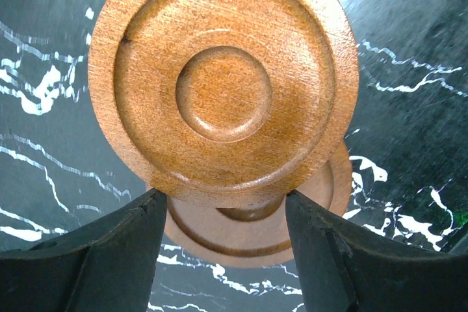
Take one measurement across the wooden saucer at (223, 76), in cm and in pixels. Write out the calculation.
Actual span ≈ 10.7 cm
Opposite edges: (93, 104), (354, 104)
Span in pixels = 354 - 93 = 261 px
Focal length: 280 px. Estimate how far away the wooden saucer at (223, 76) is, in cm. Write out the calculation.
Depth = focal length · actual span / span in pixels = 280 · 10.7 / 261 = 11.5 cm
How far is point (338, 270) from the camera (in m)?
0.08
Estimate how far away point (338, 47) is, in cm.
10.5
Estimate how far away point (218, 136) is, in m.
0.12
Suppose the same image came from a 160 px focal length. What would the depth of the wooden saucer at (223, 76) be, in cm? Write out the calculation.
Depth = focal length · actual span / span in pixels = 160 · 10.7 / 261 = 6.6 cm
